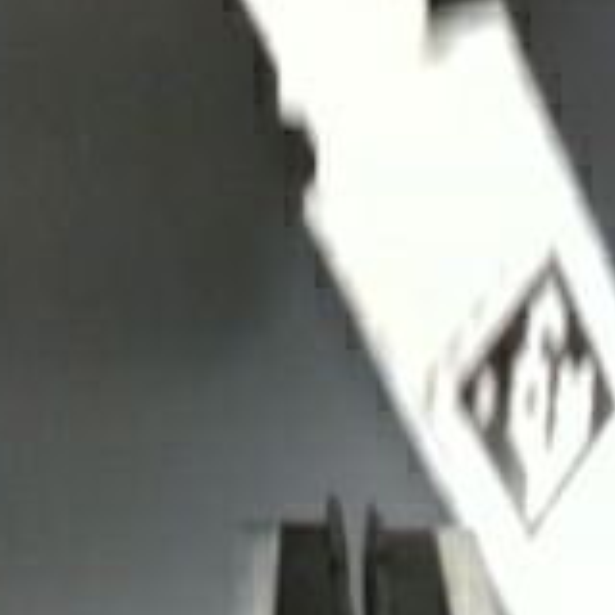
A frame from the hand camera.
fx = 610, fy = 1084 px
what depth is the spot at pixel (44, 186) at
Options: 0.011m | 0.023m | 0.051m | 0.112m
0.112m
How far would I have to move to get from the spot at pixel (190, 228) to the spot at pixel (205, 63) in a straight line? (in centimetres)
1.8cm.
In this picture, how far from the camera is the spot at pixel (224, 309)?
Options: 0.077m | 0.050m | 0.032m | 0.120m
0.120m
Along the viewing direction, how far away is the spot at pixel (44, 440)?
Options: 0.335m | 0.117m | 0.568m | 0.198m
0.117m
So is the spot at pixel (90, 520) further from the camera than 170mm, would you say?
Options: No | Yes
No
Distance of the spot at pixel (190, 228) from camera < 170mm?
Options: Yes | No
Yes
